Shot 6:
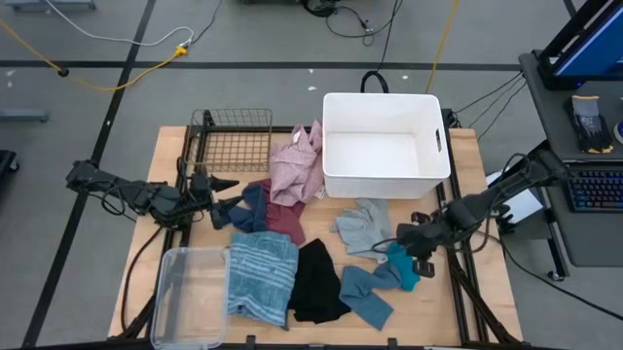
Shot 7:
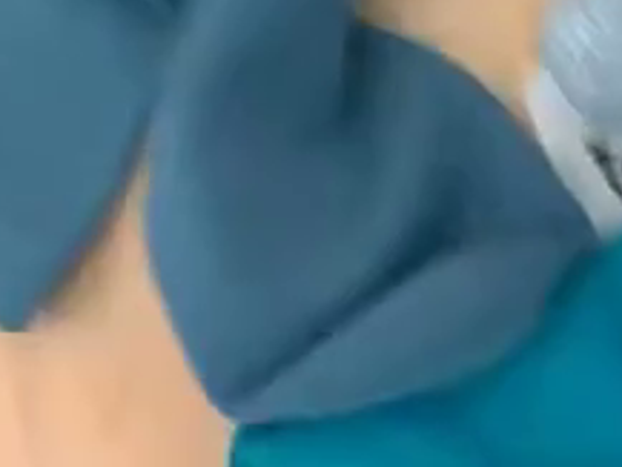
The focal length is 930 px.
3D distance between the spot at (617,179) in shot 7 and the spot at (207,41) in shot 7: 9.5 centimetres
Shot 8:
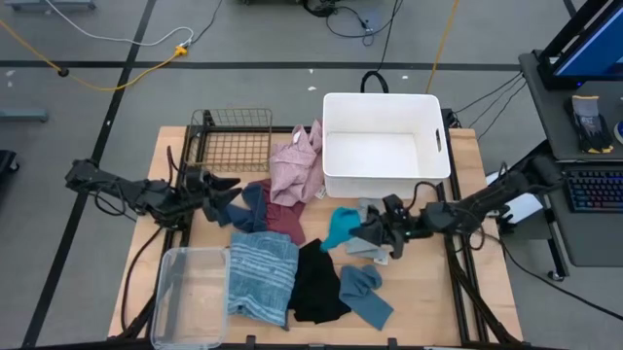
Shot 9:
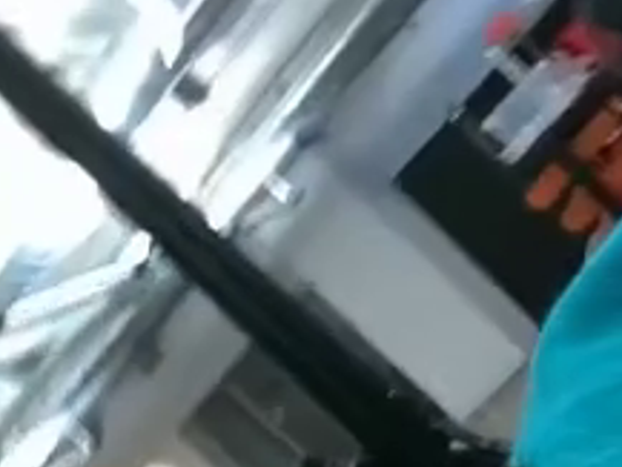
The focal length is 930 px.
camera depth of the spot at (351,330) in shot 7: 20.1 centimetres
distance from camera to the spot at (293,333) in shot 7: 20.5 centimetres
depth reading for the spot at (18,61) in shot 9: 68.4 centimetres
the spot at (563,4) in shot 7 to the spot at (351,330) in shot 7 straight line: 8.0 centimetres
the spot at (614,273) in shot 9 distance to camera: 11.3 centimetres
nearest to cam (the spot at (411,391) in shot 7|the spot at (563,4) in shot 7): the spot at (563,4) in shot 7
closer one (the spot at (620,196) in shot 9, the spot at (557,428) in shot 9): the spot at (557,428) in shot 9
